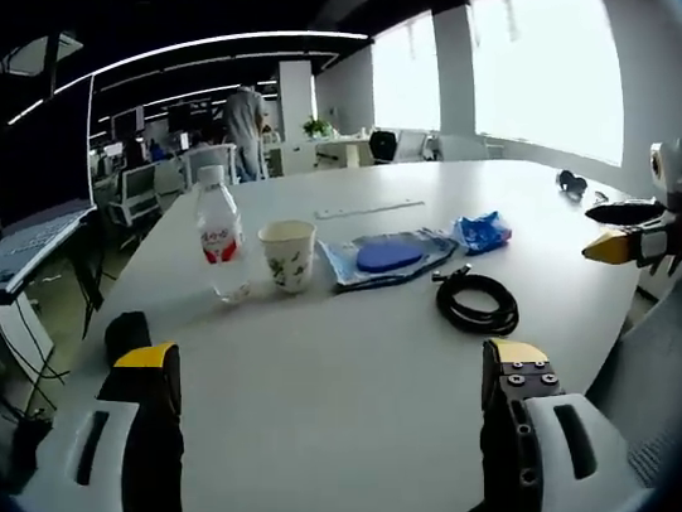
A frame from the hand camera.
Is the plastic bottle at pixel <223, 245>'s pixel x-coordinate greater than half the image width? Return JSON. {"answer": "no"}
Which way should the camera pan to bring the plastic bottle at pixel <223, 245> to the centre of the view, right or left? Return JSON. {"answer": "left"}
